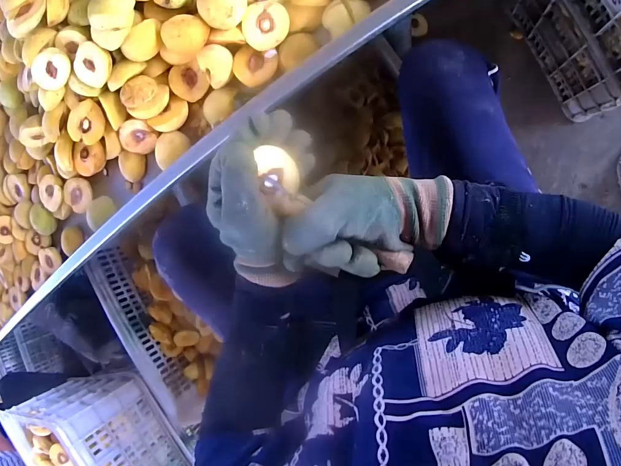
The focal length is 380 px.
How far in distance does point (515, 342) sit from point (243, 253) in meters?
0.225

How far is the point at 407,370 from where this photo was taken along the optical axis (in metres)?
0.262

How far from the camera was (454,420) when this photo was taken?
0.665ft

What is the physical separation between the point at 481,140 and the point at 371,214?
0.175 metres

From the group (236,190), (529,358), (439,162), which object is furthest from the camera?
(439,162)

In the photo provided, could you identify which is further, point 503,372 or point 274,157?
point 274,157

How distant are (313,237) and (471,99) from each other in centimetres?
22.3

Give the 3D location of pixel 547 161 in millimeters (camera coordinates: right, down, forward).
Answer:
(536, -142, 716)

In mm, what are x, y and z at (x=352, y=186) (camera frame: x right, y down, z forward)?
(32, -35, 285)

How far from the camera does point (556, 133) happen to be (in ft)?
2.285

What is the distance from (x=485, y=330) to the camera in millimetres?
258

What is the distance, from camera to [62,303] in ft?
3.175

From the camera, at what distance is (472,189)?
27.8 cm

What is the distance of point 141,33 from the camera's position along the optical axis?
0.387m

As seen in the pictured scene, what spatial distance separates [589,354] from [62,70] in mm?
643

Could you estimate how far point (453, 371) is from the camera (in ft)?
0.779

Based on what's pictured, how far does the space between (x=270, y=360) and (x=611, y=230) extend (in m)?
0.313

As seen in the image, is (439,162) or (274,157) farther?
(439,162)

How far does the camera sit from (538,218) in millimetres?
258

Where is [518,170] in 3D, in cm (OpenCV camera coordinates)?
(23.7, -6.3, 37.8)

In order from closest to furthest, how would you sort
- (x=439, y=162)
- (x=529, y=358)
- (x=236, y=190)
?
(x=529, y=358)
(x=236, y=190)
(x=439, y=162)

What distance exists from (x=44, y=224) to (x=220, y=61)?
1.510 ft
